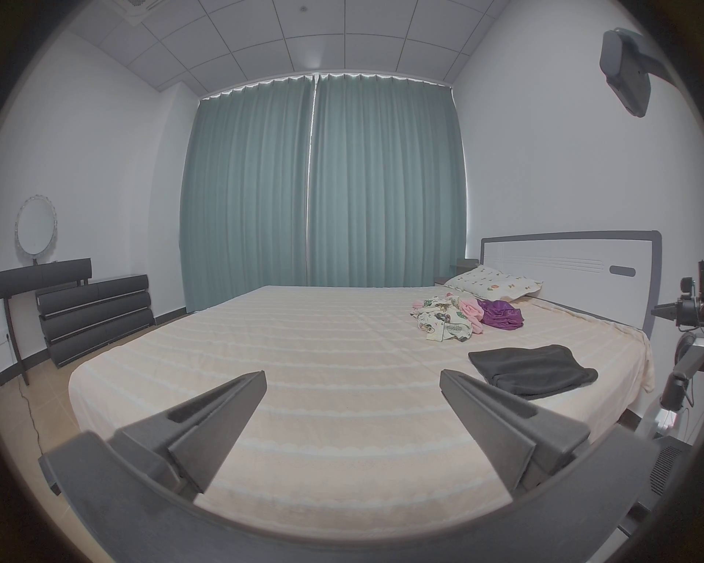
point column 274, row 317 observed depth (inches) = 30.0
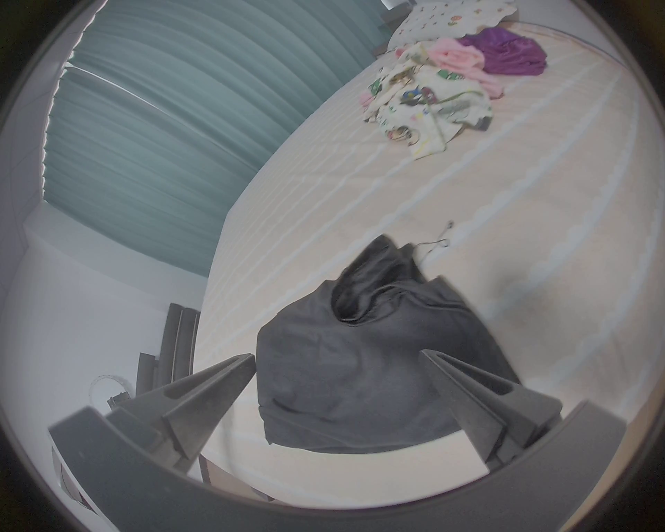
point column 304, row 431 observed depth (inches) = 6.7
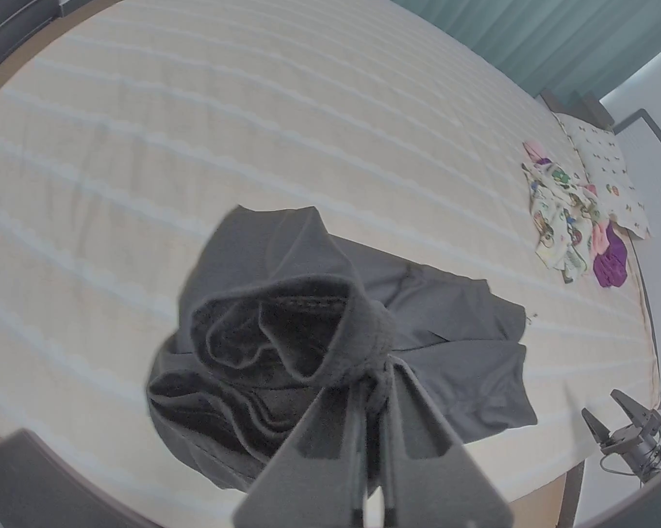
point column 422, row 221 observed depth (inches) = 12.2
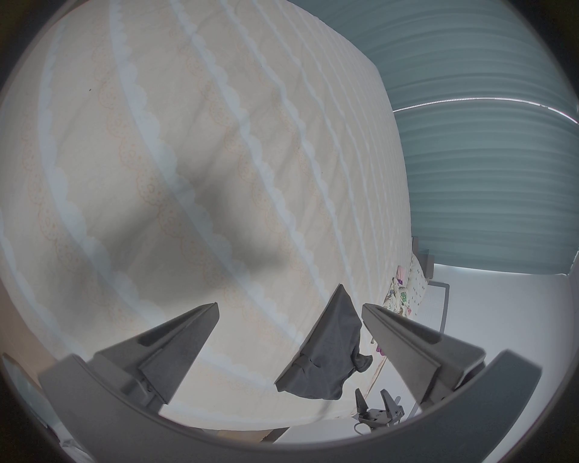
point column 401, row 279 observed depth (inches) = 26.9
